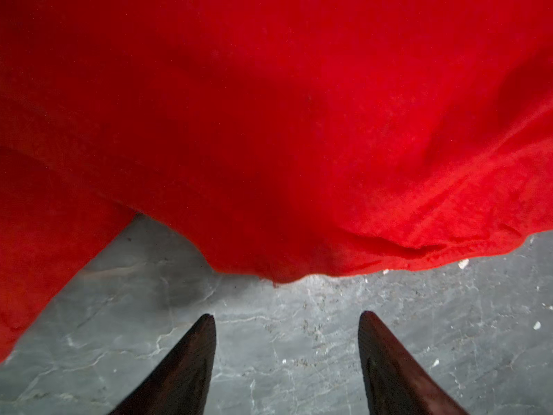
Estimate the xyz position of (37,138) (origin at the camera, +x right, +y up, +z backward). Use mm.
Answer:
(-78, 21, -79)

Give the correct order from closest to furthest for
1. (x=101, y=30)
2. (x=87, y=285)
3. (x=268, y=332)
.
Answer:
(x=101, y=30) → (x=87, y=285) → (x=268, y=332)

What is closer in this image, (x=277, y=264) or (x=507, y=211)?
(x=277, y=264)

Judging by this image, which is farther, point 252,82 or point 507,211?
point 507,211

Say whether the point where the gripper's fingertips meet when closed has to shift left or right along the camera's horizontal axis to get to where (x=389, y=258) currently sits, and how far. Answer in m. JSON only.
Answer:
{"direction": "right", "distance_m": 0.056}

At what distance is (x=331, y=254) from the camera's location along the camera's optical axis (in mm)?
114

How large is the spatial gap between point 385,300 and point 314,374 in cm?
5.8

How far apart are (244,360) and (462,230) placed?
13.9 centimetres

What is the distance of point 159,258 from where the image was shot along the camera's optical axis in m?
0.10

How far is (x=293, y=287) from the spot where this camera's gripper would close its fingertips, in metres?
0.03

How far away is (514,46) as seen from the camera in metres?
0.10

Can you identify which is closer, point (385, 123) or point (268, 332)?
point (385, 123)

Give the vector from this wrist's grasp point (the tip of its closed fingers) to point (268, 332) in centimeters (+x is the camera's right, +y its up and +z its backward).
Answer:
(-0.8, -1.3, -2.8)

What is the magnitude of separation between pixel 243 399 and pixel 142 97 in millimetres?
146

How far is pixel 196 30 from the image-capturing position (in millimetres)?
81

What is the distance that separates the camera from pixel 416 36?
9.5 centimetres

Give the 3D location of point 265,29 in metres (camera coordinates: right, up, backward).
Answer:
(-0.004, 0.062, -0.085)

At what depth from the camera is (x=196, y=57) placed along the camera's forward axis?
83mm

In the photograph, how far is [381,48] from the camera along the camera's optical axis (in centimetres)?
9.4

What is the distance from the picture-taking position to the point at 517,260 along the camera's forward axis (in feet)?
0.50

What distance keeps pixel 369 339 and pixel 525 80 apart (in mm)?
140

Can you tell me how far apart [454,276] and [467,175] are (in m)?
0.06

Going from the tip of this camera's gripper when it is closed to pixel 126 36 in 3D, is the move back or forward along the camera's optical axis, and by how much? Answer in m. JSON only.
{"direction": "back", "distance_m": 0.018}

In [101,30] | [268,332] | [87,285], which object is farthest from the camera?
[268,332]

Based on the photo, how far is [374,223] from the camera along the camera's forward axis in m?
0.12

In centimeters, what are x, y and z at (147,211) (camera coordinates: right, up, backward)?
(-4.9, -0.1, -9.1)
